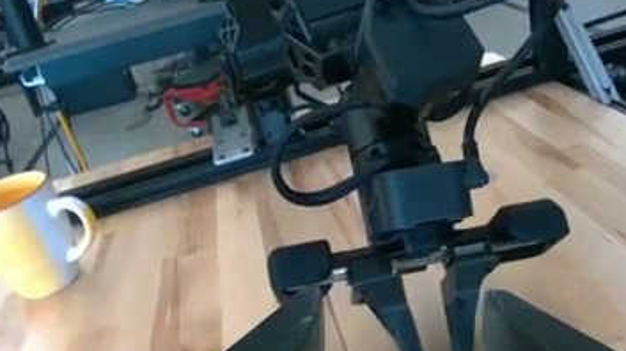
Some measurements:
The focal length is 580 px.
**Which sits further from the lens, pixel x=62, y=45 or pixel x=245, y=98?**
pixel x=62, y=45

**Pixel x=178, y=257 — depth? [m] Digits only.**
0.568

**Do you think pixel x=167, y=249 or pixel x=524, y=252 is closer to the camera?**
pixel x=524, y=252

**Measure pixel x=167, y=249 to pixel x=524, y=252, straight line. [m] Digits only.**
0.361

